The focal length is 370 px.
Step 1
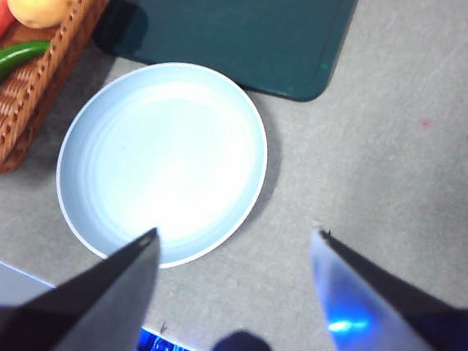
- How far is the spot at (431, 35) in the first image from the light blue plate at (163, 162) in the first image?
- 29 cm
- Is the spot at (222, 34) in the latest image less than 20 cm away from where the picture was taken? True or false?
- false
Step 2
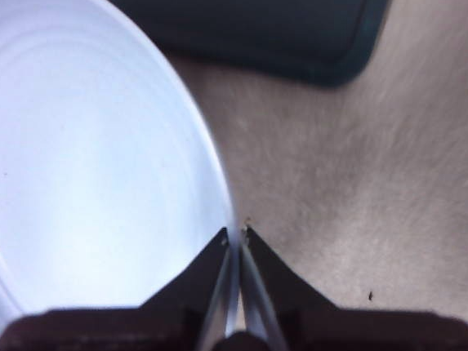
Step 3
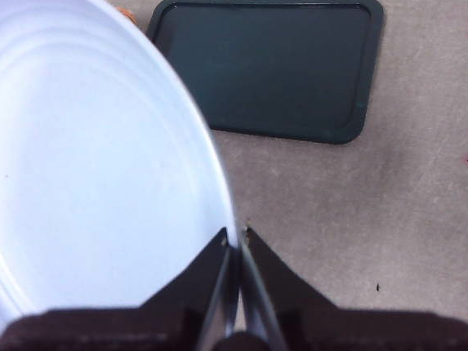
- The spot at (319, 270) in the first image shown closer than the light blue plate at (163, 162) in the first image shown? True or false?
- true
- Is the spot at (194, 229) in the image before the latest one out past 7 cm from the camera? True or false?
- true
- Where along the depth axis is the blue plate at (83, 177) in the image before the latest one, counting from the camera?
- 18 cm
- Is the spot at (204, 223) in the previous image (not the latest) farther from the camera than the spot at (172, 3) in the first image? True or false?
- false
